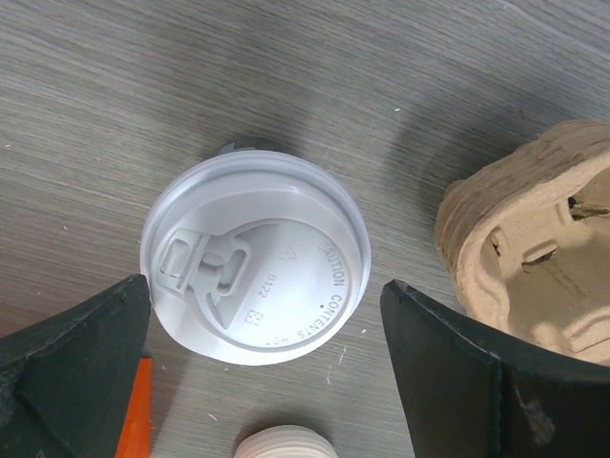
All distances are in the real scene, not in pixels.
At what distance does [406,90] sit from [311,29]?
61mm

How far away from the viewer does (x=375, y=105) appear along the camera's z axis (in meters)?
0.235

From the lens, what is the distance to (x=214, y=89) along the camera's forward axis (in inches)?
8.68

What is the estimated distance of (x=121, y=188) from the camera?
0.236 m

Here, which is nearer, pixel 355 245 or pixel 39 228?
pixel 355 245

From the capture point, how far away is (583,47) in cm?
23.7

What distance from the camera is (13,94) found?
8.15 inches

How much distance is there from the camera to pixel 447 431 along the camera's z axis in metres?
0.095

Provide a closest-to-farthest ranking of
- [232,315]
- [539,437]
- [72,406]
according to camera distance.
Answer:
[539,437]
[72,406]
[232,315]

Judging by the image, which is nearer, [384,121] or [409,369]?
[409,369]

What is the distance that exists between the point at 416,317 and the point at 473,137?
0.170 metres

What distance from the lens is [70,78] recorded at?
0.681ft

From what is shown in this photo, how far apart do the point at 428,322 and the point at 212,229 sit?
2.63 inches

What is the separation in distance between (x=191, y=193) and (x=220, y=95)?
0.112 meters

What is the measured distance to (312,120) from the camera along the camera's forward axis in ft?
0.769

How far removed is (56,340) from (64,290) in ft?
0.676

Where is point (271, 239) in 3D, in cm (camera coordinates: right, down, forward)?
(-1.1, 0.3, 13.1)

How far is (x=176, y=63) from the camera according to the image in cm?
21.2

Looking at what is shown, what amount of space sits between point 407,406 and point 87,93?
20.9 centimetres

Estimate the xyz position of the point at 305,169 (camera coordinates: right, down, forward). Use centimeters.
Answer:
(0.0, -1.9, 13.4)

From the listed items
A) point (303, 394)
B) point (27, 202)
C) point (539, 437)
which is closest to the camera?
point (539, 437)

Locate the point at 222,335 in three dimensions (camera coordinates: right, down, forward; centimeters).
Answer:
(-2.9, 3.8, 14.5)

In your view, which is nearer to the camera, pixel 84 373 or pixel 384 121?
pixel 84 373
